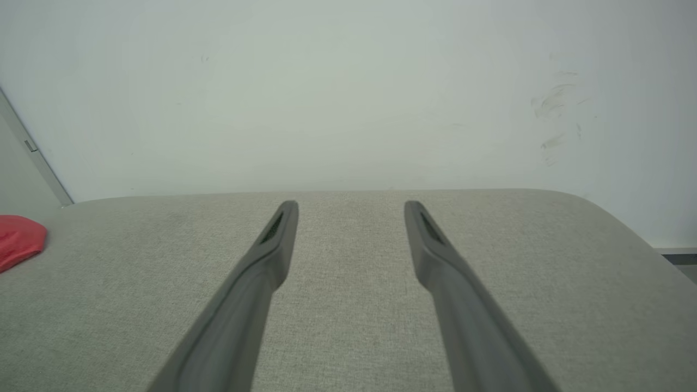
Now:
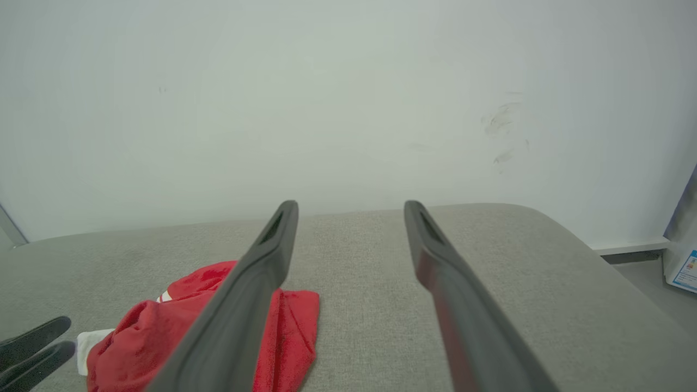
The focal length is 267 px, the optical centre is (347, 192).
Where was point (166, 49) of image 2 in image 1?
[210, 17]
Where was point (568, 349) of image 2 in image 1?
[625, 338]
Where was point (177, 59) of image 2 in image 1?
[220, 27]
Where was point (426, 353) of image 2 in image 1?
hidden
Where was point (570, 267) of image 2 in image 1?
[626, 258]
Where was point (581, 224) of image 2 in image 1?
[628, 219]
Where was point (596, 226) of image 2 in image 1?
[643, 223]
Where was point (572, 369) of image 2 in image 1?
[628, 358]
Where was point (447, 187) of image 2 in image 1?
[487, 171]
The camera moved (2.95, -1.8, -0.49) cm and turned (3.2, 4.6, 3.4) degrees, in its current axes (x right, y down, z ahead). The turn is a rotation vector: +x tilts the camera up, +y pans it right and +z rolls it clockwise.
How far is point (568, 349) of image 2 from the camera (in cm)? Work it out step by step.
Match in image 1: (625, 338)
Lens distortion: too large to triangulate
Depth ≈ 23.5 cm
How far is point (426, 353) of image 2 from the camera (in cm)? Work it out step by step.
Match in image 1: hidden, so can't triangulate
Depth ≈ 24.2 cm
